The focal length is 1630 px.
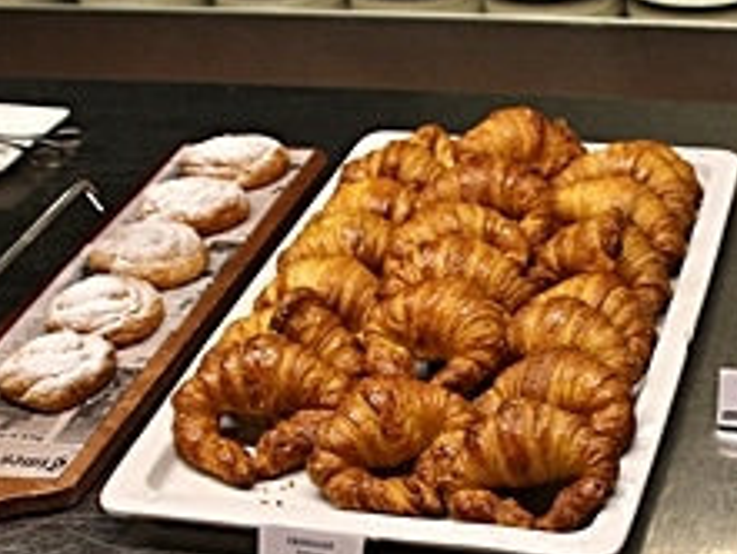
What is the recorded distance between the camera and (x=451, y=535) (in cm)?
135

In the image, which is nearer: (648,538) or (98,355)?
(648,538)

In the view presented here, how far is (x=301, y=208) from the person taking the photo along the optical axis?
1.93 meters

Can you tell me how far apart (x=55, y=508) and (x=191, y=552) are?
0.15 m

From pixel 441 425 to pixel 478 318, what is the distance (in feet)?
0.46

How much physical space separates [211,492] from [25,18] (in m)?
2.04

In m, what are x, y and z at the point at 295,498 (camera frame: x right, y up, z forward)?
(-0.06, -0.20, 1.44)

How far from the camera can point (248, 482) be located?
1463 mm

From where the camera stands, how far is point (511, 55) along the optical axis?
3024 mm

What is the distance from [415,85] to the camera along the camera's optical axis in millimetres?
3109

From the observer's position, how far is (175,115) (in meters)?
2.21

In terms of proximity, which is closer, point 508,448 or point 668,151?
point 508,448

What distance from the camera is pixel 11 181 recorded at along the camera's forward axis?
6.86 feet

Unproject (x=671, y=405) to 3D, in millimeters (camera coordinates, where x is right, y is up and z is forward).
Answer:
(283, -119, 1503)

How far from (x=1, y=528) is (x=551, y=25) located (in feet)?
5.64

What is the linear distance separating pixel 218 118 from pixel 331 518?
91 centimetres

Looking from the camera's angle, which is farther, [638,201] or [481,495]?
[638,201]

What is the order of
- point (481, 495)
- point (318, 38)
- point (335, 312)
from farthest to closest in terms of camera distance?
point (318, 38) > point (335, 312) > point (481, 495)

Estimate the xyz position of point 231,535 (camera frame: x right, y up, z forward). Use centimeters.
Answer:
(-12, -23, 146)

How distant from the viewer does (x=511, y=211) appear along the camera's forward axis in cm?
176

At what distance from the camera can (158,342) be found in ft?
5.58

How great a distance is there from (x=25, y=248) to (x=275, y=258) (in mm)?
318

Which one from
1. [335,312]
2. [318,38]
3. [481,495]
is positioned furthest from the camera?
[318,38]
